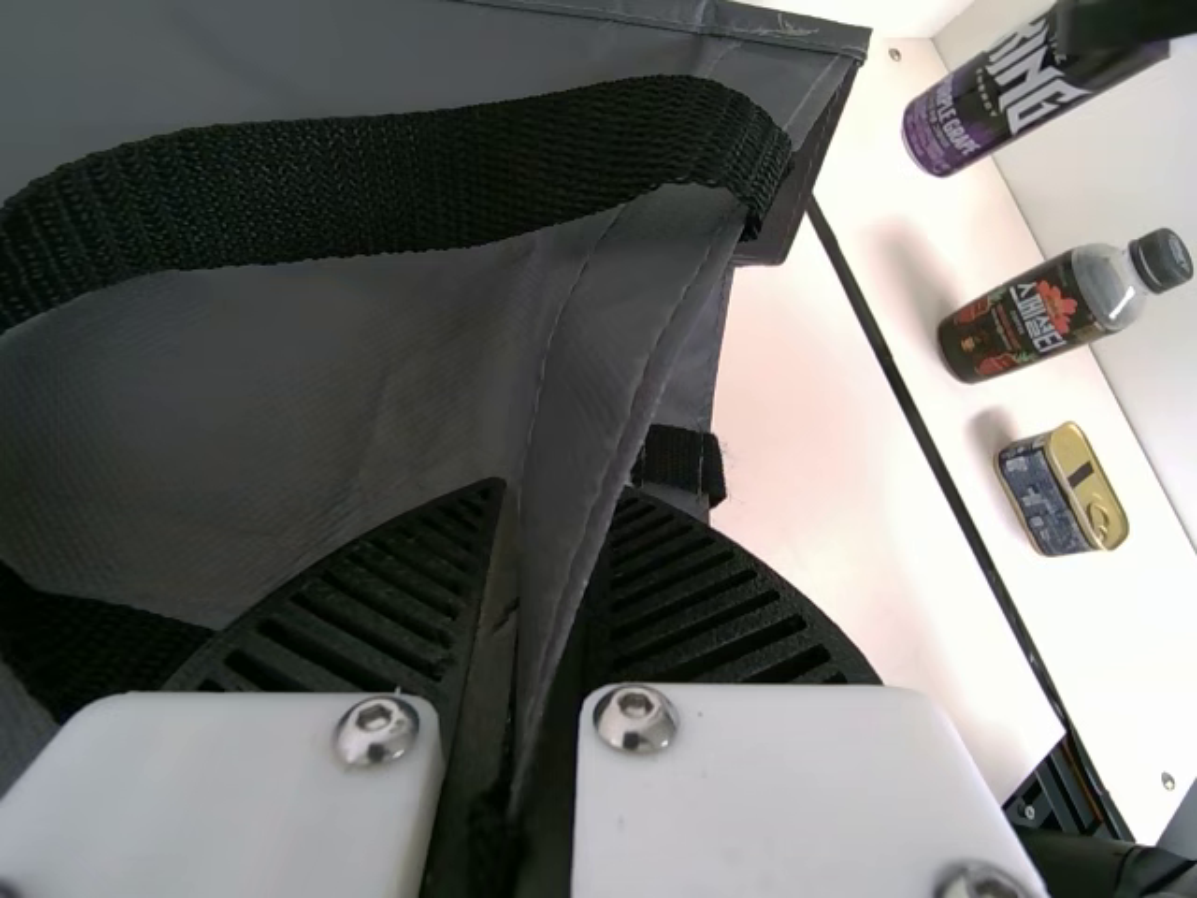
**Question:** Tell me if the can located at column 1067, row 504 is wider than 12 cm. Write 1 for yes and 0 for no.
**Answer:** 0

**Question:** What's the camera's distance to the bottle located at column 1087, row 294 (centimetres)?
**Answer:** 49.4 cm

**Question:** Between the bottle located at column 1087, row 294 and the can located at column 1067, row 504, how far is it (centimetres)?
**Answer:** 15.8 cm

